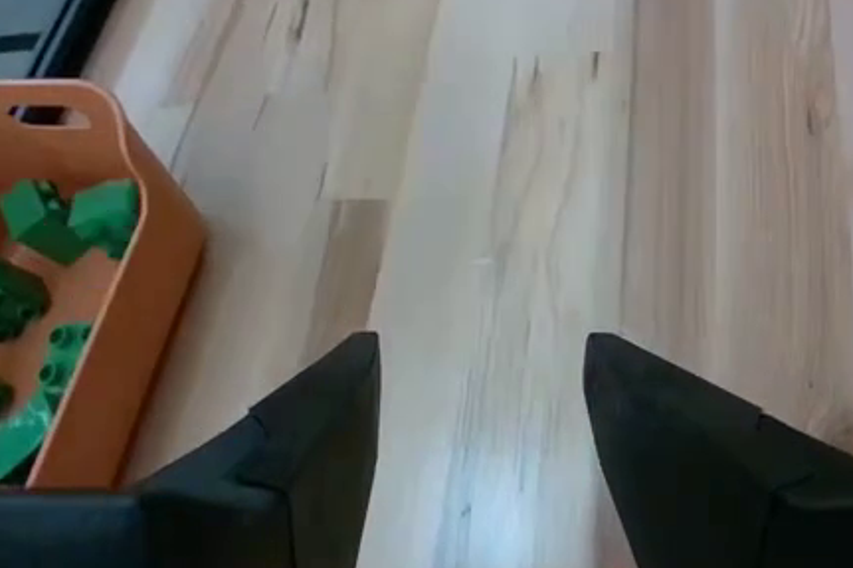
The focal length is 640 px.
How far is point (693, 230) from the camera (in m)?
0.240
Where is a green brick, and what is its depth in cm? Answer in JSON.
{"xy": [34, 208], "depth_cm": 29.7}
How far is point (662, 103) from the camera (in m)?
0.268
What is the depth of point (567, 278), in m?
0.247
